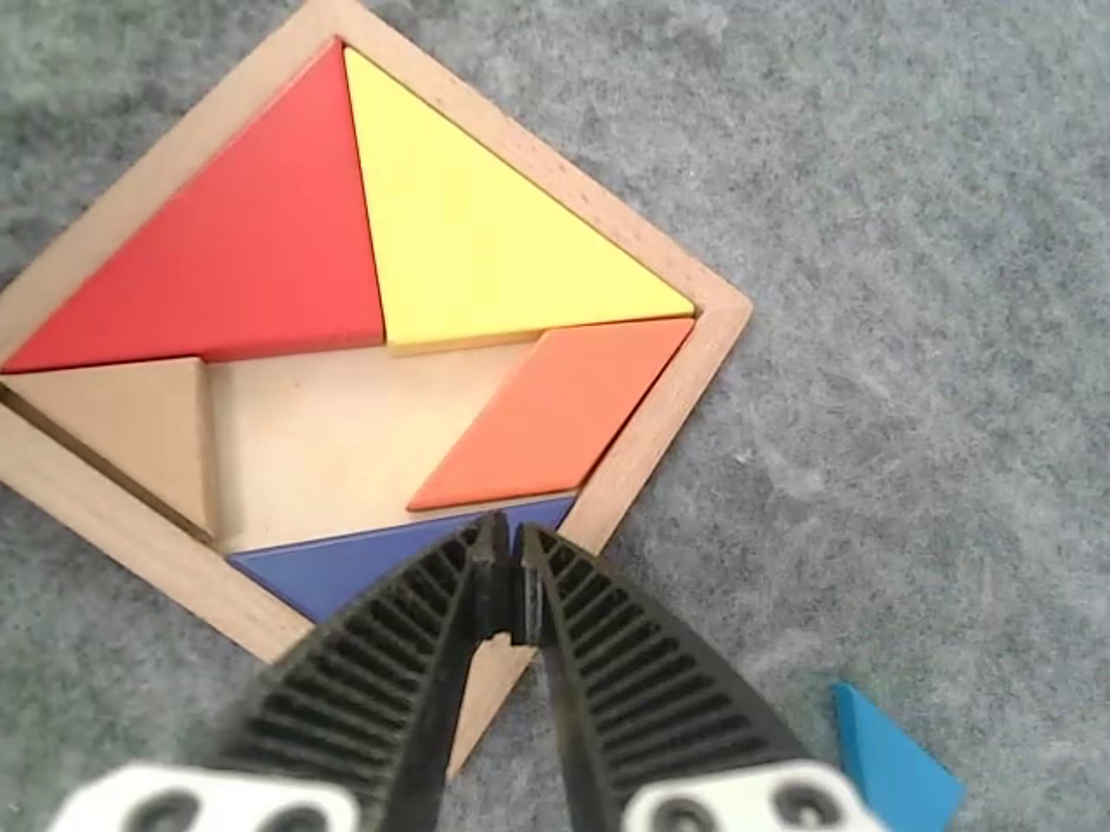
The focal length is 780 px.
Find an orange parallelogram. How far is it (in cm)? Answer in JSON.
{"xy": [547, 415], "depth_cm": 16.5}
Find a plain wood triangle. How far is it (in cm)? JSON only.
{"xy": [130, 425], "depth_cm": 14.6}
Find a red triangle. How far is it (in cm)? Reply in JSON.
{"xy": [228, 243], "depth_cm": 15.7}
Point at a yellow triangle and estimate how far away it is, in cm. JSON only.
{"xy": [470, 227], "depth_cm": 17.0}
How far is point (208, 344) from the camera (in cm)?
15.2
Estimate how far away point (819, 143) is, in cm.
20.9
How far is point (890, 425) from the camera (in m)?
0.195
